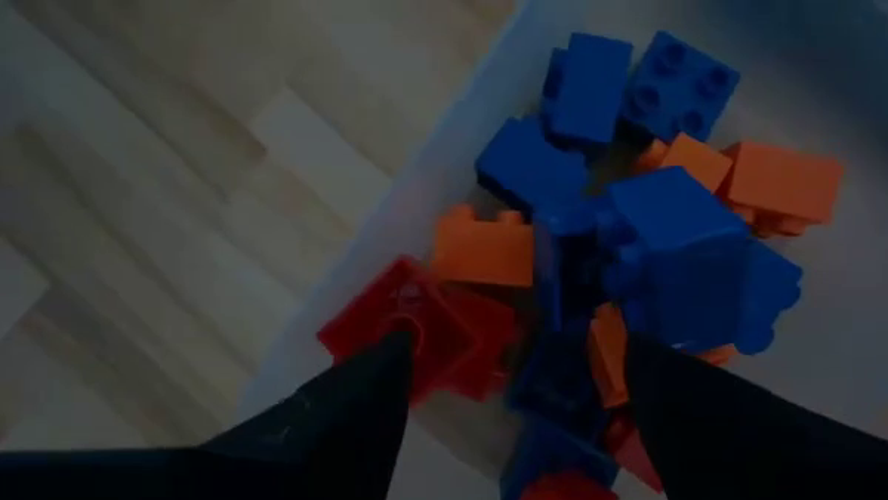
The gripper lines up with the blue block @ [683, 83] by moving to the right.
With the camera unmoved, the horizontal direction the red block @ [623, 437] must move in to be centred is left.
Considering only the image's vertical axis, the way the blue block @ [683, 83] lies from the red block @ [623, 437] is up.
